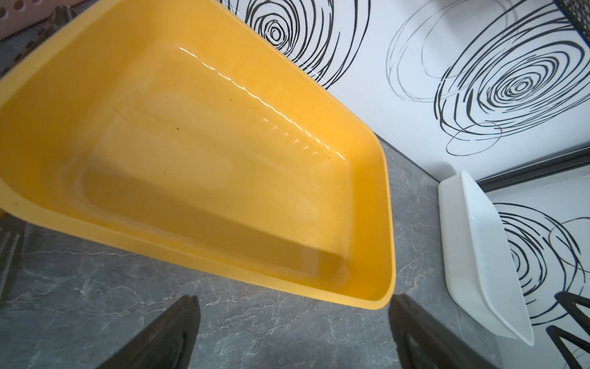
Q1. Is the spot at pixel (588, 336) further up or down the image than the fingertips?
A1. Down

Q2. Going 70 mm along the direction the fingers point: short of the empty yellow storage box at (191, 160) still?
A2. Yes

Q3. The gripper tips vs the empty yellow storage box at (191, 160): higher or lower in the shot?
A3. Lower

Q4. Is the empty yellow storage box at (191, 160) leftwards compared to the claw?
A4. Yes

